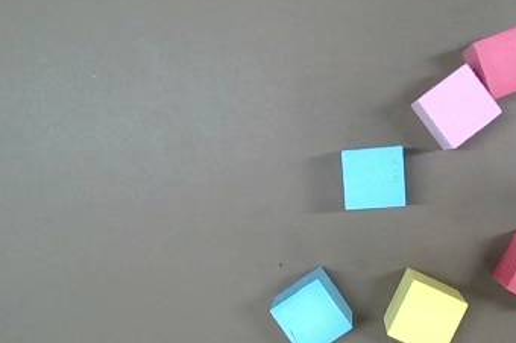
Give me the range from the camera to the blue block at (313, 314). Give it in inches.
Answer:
about 23.1 in
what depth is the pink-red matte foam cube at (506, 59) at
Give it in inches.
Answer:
about 22.6 in
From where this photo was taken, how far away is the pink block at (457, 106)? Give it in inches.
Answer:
about 22.6 in
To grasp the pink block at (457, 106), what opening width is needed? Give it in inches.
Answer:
about 2.6 in
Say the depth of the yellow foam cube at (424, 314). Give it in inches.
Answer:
about 23.0 in
